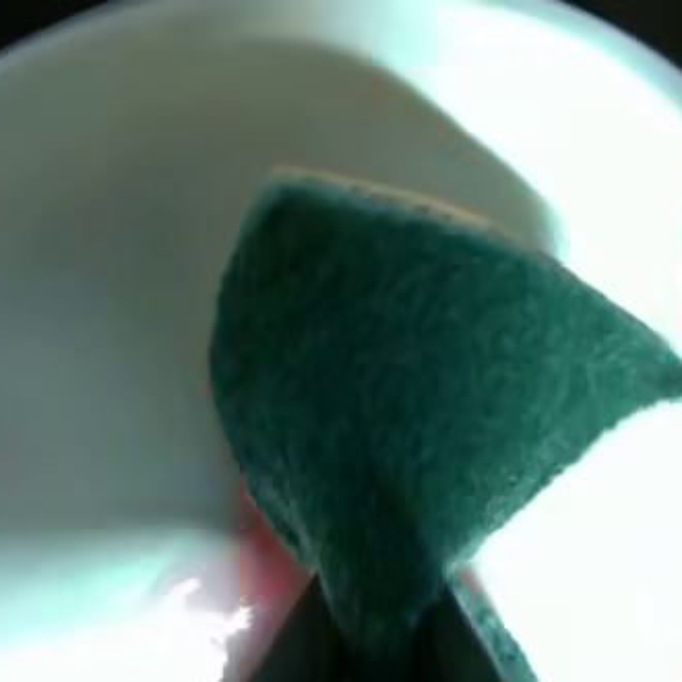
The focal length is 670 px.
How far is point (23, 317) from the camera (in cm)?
9.2
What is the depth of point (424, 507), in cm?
7.8
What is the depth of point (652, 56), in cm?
13.0
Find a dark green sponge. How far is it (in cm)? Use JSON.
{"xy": [428, 368], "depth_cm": 7.9}
